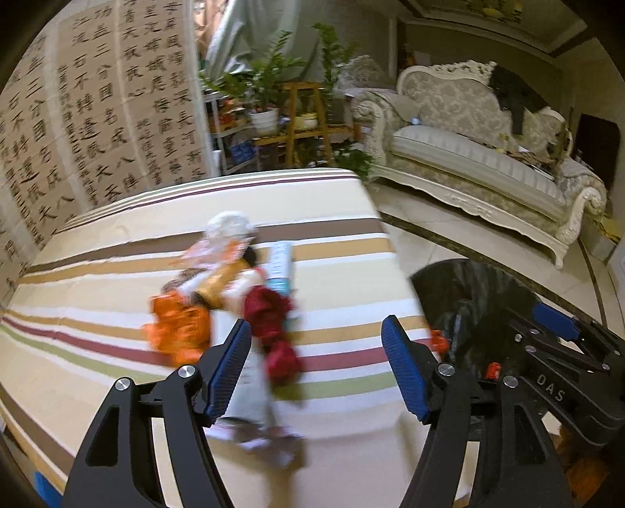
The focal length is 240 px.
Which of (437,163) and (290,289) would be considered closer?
(290,289)

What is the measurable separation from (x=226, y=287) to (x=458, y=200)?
5.033ft

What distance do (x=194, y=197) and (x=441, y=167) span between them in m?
1.383

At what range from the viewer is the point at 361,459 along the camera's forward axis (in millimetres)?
102

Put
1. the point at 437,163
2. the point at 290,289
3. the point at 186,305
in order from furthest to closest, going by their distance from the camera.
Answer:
the point at 437,163
the point at 290,289
the point at 186,305

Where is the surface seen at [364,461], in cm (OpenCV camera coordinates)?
(2.8, 11.5, 10.1)

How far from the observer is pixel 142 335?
0.538ft

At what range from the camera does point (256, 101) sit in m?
1.026

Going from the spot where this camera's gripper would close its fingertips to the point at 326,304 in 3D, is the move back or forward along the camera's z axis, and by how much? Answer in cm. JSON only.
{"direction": "forward", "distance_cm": 5.8}

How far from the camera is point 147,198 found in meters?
0.367

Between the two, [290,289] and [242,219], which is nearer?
[290,289]

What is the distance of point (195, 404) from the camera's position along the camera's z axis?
0.060 meters

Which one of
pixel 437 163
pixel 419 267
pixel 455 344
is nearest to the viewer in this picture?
pixel 455 344

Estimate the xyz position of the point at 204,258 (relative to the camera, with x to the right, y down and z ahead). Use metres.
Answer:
(-0.101, -0.004, 0.200)

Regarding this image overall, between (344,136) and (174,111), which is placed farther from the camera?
(344,136)

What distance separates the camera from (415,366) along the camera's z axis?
7.7 cm

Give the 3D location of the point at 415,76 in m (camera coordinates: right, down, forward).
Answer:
(0.852, -1.582, 1.453)

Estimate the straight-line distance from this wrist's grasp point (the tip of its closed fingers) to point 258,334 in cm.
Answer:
4.4

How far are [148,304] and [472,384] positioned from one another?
252 millimetres

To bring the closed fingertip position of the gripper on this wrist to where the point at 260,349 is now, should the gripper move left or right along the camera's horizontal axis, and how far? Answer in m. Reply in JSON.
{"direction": "left", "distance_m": 0.036}

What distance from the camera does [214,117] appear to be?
3.382 ft

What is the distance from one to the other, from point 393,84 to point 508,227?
335.6cm

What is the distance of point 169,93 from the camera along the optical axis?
25.53 inches

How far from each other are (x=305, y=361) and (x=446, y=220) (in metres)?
1.484

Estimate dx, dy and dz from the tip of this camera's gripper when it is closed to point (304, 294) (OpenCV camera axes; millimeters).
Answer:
(-9, -8, 66)

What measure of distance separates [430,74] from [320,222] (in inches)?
82.98

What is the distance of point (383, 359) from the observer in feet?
0.492
